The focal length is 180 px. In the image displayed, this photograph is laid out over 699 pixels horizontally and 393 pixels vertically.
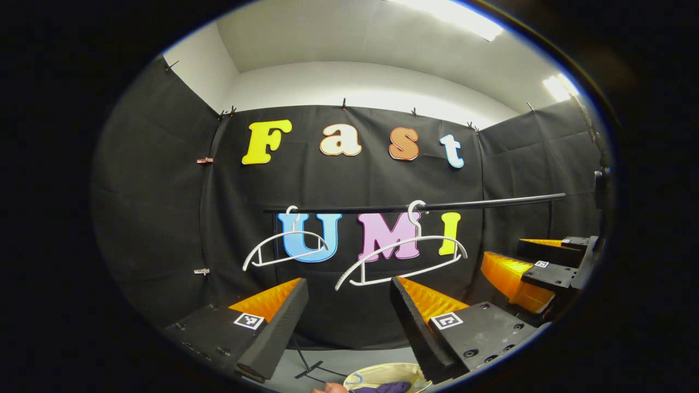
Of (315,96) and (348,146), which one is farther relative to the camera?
(315,96)

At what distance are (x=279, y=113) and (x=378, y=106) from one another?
2.246 feet

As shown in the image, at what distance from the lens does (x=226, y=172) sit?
32.35 inches

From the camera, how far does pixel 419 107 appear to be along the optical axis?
3.722ft

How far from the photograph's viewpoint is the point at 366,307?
32.79 inches

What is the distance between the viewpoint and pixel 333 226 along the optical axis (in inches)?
34.09

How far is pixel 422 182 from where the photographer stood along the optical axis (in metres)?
0.977

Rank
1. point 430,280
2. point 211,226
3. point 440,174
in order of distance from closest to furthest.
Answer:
1. point 211,226
2. point 430,280
3. point 440,174

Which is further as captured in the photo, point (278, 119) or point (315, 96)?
point (315, 96)

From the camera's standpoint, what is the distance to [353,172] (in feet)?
3.081

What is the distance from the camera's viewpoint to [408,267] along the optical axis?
2.844ft

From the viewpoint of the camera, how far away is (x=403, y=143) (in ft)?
3.270

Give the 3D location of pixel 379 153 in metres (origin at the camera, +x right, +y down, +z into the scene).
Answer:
(0.179, -0.295, 0.972)

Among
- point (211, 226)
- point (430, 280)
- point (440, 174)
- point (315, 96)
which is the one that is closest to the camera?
point (211, 226)

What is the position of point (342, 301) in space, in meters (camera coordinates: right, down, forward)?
(-0.039, 0.656, 0.825)

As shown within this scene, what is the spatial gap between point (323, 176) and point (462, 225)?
0.916 metres

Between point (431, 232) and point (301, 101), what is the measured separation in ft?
4.624

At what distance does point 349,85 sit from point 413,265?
1698mm

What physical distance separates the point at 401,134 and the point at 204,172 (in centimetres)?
125.3

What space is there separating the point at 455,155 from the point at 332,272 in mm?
1149

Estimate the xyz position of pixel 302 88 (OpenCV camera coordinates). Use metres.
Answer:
(-0.416, -1.128, 1.238)

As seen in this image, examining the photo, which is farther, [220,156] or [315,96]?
[315,96]

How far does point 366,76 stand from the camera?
4.457ft
